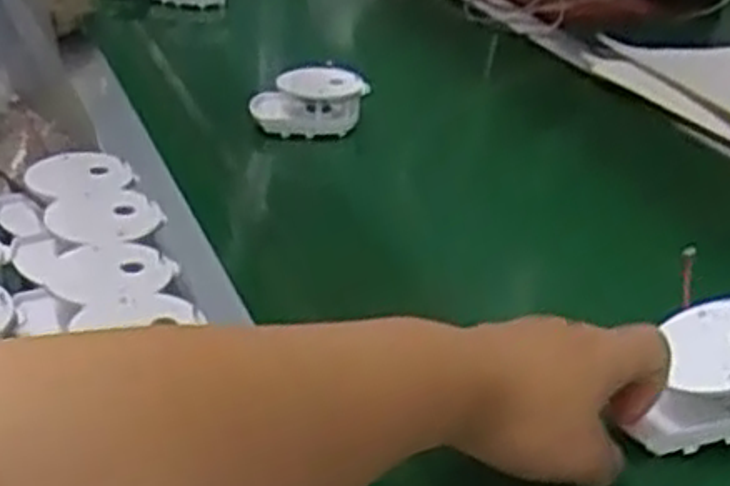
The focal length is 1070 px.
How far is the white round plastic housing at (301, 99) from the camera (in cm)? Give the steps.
Edges: (248, 103), (362, 103)
Physical span ≈ 8.6 cm
Apparent span = 362 − 248 = 114 px
Depth = focal length × physical span / apparent span = 1070 × 8.6 / 114 = 80.7 cm
